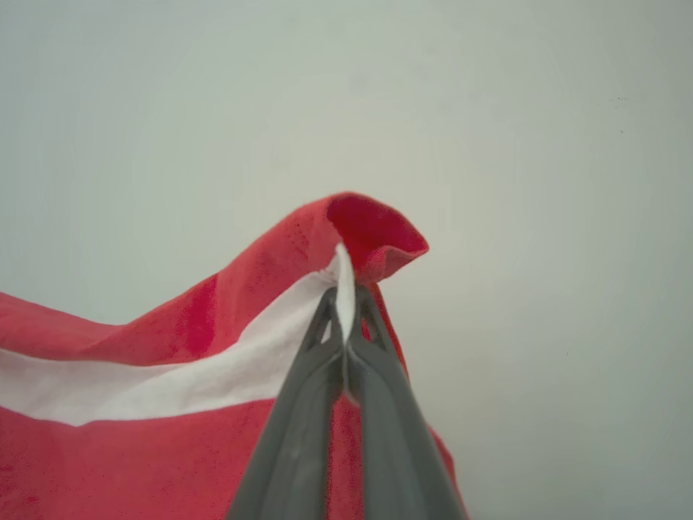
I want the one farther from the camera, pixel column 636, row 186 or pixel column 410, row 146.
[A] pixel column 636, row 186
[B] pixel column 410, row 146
[B] pixel column 410, row 146
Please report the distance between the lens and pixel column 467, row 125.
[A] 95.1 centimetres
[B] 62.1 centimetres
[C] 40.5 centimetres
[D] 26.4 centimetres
[C] 40.5 centimetres
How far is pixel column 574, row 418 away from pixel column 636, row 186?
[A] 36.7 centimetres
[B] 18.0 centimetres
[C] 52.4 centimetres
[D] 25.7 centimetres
[D] 25.7 centimetres
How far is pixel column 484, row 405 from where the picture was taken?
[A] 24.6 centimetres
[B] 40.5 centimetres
[B] 40.5 centimetres
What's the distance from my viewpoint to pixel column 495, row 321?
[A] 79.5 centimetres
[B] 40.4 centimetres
[B] 40.4 centimetres
